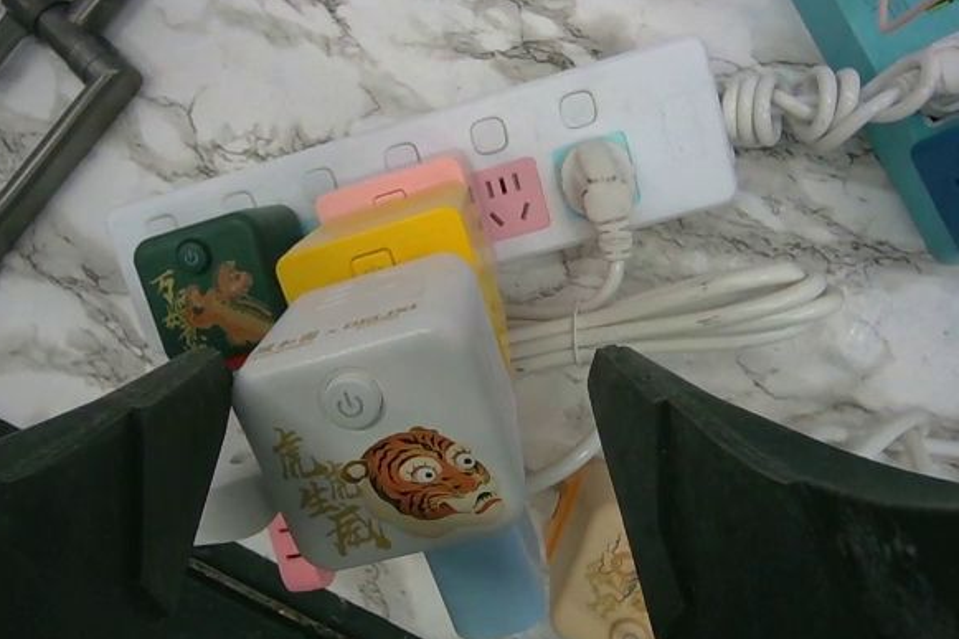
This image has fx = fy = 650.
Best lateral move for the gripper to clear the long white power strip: left.
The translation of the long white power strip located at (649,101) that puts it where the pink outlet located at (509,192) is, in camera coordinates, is 6 centimetres left, 4 centimetres down and 1 centimetre forward.
